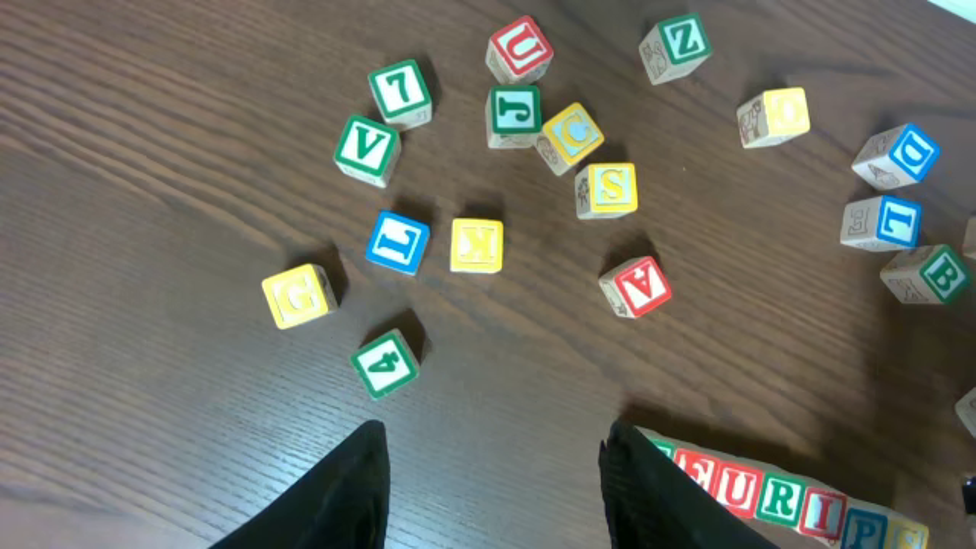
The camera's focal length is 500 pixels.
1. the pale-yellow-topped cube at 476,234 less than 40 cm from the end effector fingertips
Yes.
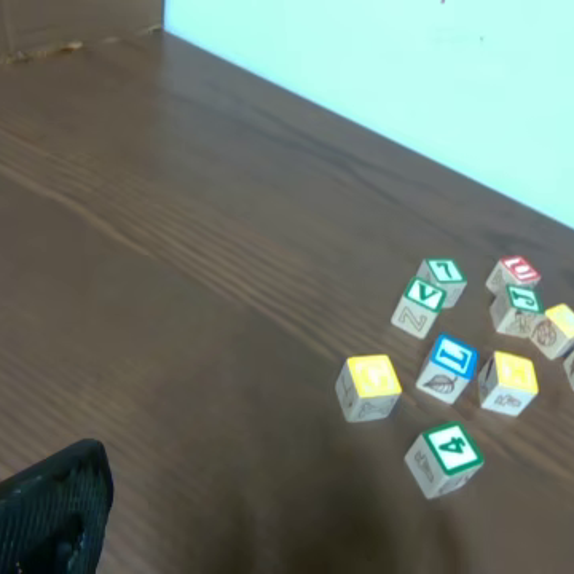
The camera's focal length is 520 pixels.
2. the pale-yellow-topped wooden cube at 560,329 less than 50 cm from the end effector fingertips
Yes.
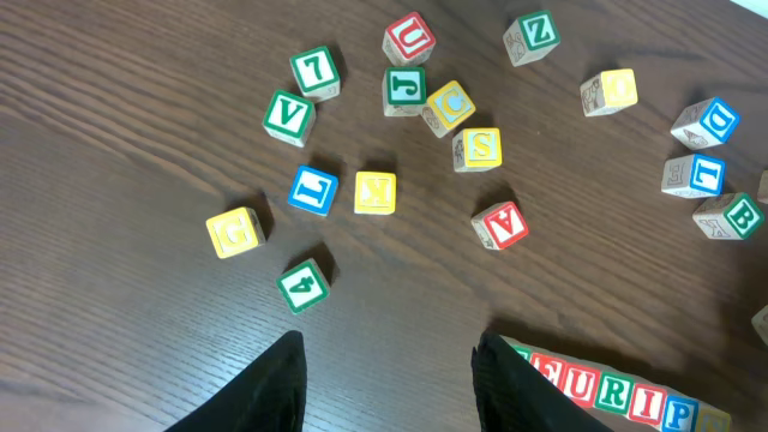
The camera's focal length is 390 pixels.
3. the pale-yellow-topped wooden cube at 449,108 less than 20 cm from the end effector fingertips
No.
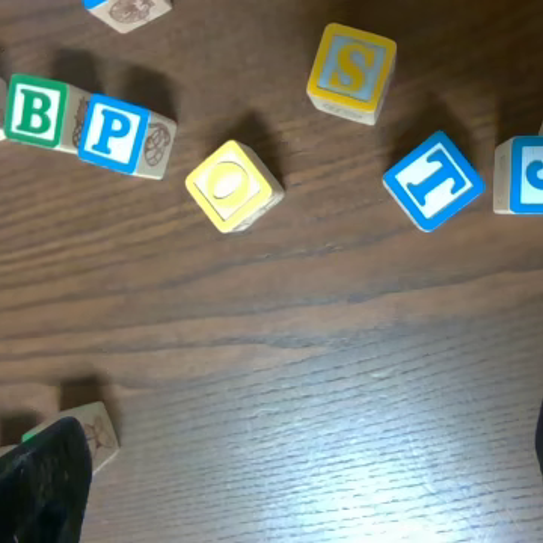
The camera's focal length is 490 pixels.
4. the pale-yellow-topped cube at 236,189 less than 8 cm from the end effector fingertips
No.
